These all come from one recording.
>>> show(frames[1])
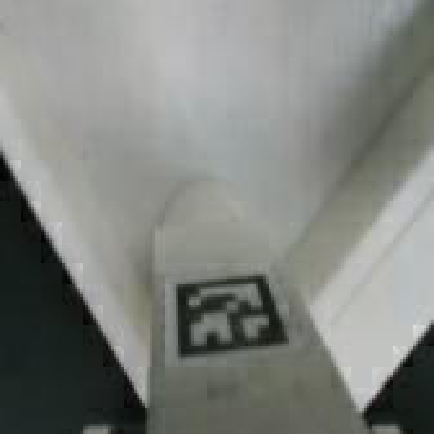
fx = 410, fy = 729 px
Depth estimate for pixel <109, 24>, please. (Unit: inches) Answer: ~5.0 inches
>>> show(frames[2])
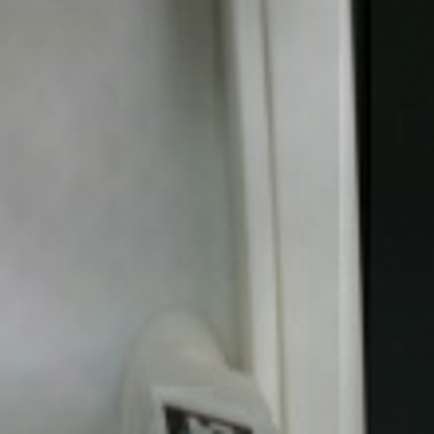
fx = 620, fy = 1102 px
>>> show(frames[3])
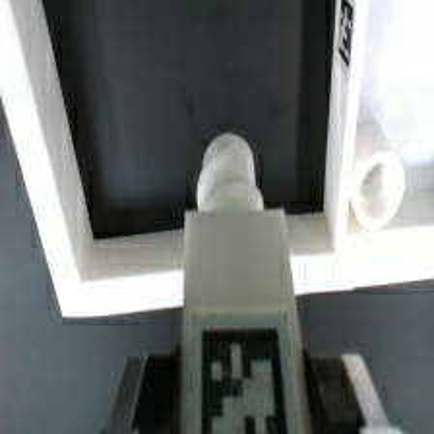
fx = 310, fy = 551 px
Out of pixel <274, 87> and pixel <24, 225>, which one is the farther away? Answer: pixel <24, 225>
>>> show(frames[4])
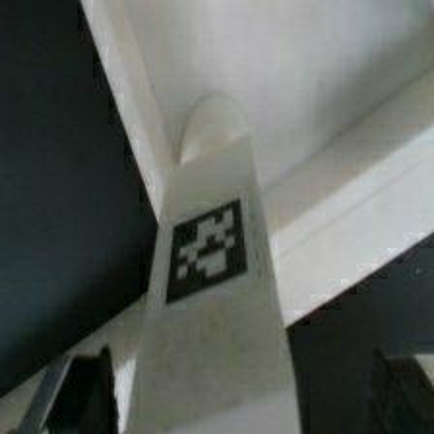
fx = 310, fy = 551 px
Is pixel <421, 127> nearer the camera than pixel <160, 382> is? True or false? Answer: false
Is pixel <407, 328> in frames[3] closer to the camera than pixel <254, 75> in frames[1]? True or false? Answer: false
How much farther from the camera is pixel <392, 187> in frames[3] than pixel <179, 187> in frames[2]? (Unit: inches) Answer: 1.3 inches
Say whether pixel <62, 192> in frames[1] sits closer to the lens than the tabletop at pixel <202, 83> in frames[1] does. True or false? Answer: true
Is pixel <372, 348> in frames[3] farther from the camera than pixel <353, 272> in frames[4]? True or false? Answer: true
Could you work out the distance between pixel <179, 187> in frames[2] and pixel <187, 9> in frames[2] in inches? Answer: ~1.1 inches
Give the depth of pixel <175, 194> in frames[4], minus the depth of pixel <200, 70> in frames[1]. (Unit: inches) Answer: -1.4 inches
